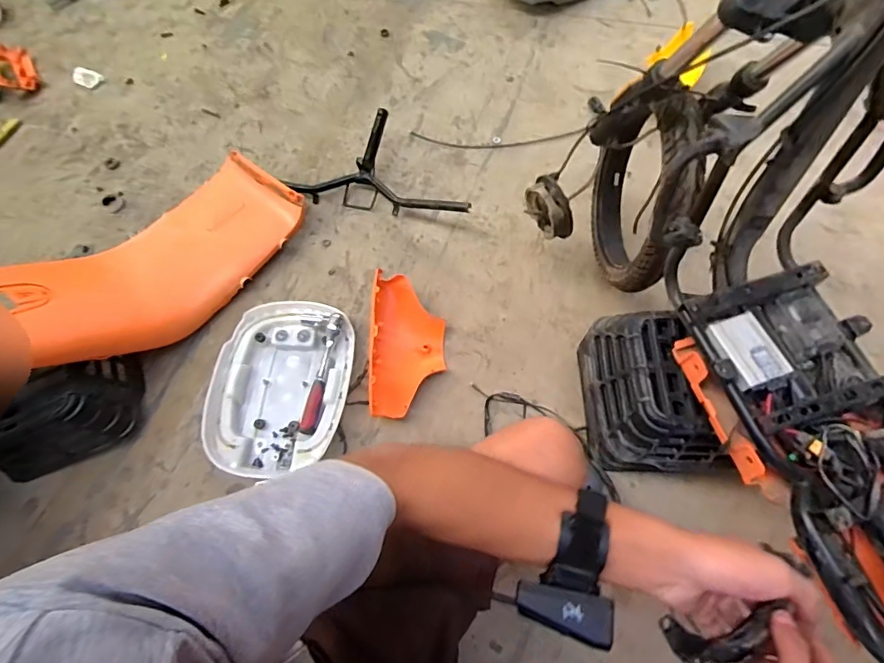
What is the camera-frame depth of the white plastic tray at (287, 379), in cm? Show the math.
Edge pixels: (277, 301), (277, 476)
Actual size parallel to the image plane ≈ 34.7 cm
Apparent size = 476 - 301 = 175 px
Focal length ≈ 470 px
Distance = focal length · actual size / apparent size = 470 · 34.7 / 175 = 93.2 cm
